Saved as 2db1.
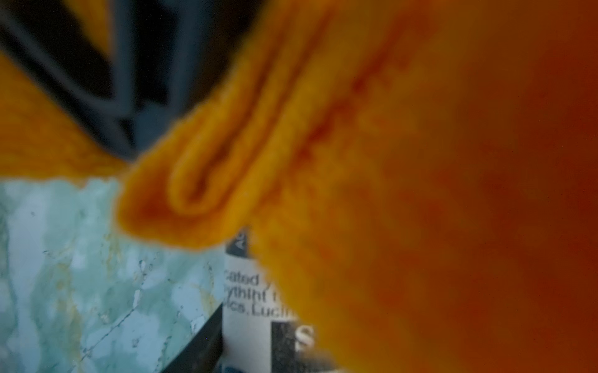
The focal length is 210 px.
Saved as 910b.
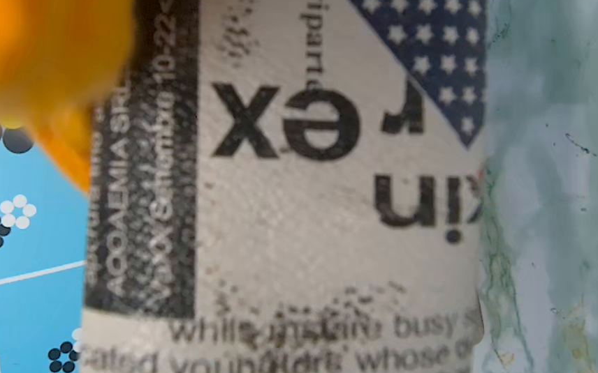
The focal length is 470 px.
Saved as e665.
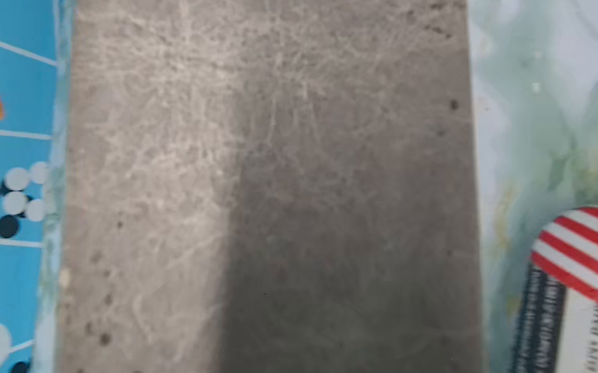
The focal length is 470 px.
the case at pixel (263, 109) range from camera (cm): 7.3
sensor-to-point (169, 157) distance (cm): 7.0
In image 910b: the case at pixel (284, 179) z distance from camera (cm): 6.2
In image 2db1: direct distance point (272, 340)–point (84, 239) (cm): 11.5
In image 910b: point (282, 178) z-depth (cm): 6.2
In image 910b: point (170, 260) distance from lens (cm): 6.0
